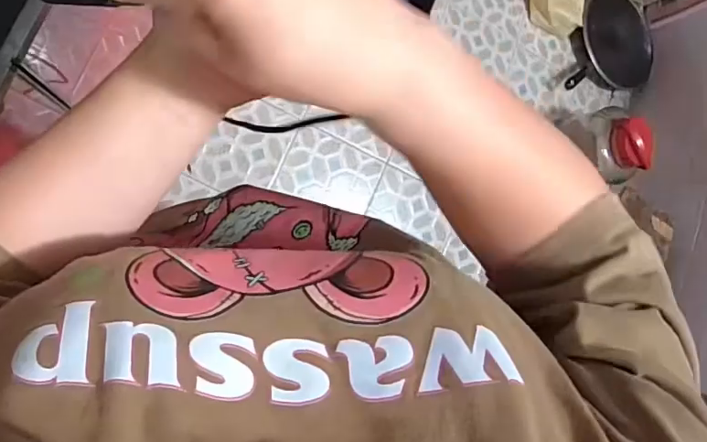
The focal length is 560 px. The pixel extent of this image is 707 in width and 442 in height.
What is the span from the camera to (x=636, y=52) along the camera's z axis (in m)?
1.551

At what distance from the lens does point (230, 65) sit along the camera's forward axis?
0.228 m

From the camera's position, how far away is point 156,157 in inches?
11.28

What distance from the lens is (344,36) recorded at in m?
0.220

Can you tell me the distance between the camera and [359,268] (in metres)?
0.266

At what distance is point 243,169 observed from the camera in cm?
133.2

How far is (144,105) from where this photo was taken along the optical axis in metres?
0.272

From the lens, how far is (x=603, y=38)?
1.545 m
